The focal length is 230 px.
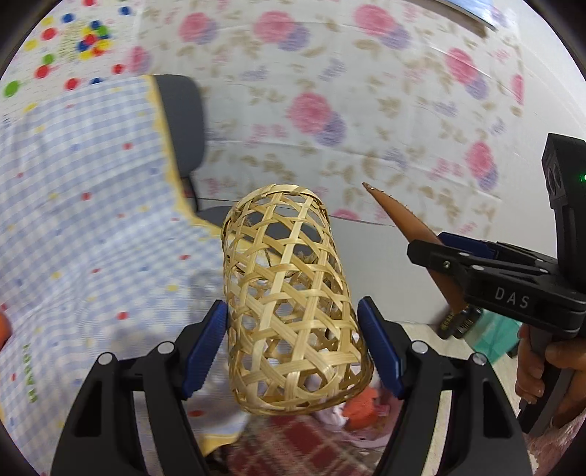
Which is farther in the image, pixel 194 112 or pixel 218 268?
pixel 194 112

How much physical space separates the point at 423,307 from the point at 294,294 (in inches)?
34.12

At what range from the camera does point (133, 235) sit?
380mm

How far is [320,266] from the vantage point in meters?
0.112

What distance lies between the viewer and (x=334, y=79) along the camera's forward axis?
0.432 meters

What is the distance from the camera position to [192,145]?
452 mm

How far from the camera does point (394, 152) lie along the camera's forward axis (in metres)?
0.503

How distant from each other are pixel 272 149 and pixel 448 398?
3.210ft

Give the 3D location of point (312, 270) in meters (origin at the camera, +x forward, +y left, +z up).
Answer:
(0.109, -0.010, -0.011)

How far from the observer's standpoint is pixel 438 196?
21.07 inches

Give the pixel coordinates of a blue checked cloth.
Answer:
[73, 219]

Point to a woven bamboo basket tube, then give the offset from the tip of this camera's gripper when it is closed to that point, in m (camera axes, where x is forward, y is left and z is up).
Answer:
[289, 304], offset (-0.031, 0.001, 0.009)

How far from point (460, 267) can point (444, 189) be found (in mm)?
557

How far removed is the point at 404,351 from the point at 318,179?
22.01 inches

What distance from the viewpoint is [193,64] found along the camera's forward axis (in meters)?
0.441

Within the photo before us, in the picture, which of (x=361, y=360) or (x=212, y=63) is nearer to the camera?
(x=361, y=360)

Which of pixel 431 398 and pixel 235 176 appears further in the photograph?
pixel 235 176

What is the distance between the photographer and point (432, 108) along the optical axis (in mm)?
411

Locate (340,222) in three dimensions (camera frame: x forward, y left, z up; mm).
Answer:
(639, -138, 72)
